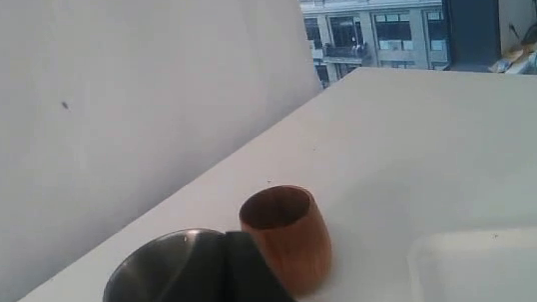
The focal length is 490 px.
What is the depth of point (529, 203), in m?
0.41
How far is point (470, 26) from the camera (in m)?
1.99
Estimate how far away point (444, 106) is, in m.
0.59
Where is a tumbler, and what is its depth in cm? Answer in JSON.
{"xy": [144, 277], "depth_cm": 35.0}
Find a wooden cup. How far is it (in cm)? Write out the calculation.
Position in the image: (286, 234)
Endpoints: (261, 191), (326, 279)
Size in pixels = sqrt((326 - 261)**2 + (279 - 191)**2) = 109 px
Actual size ~ 9.0 cm
Distance from the camera = focal length * actual size / size in pixels = 490 * 9.0 / 109 = 40.5 cm
